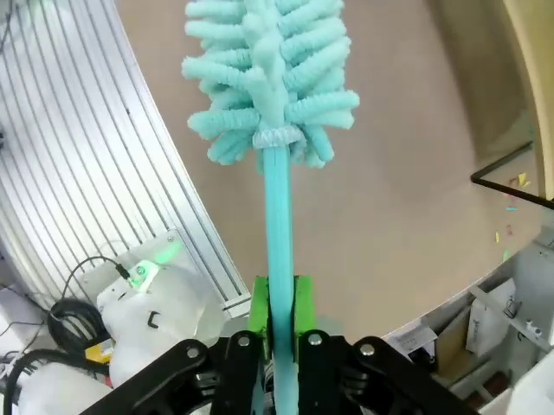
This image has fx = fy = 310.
The distance between the lens and the surface at <326, 113> is 10.7 centimetres.
The image puts the surface at <460, 82> at a depth of 39.3 centimetres.
The direct distance between the surface at <460, 82> and the surface at <326, 113> works out to 42.1 centimetres.
Looking at the surface at <378, 271> and the surface at <121, 227>, what sits nearer the lens is the surface at <378, 271>.
